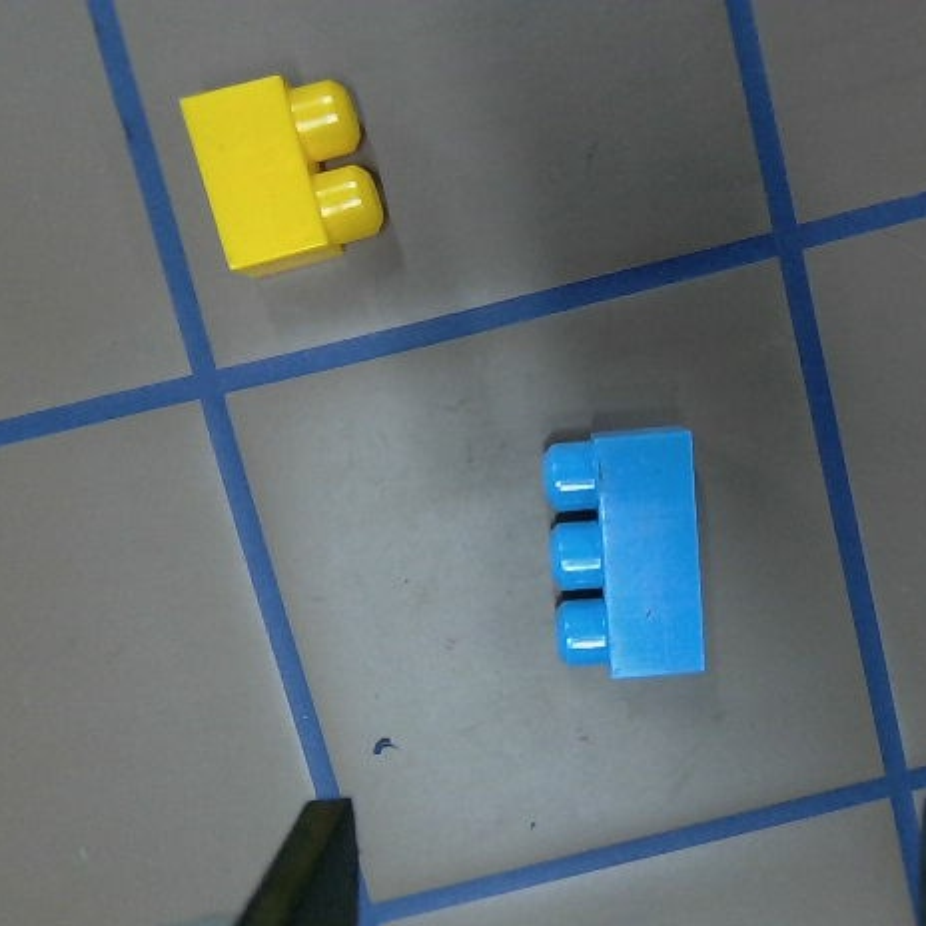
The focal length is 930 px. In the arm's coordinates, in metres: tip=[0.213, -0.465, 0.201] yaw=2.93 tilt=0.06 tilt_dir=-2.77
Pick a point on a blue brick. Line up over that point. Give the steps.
Blue brick: pixel (635, 553)
Spot straight below the gripper: (582, 587)
Error right in the image ≈ 0.021 m
Error up in the image ≈ 0.014 m
Image right, in the arm's axes = (cos(yaw), sin(yaw)) = (cos(2.93), sin(2.93)) = (-0.978, 0.210)
Image up, in the arm's axes = (-sin(yaw), cos(yaw)) = (-0.210, -0.978)
Move = error right × image right + error up × image up = 0.021 × (-0.978, 0.210) + 0.014 × (-0.210, -0.978) = (-0.023, -0.009) m
Goal = tip + move = (0.213, -0.465) + (-0.023, -0.009) = (0.190, -0.474) m
Length of the move = √((-0.023)² + (-0.009)²) = 0.025 m
Lined up before moving (within 0.02 m)? 0.025 ≥ 0.02, so no
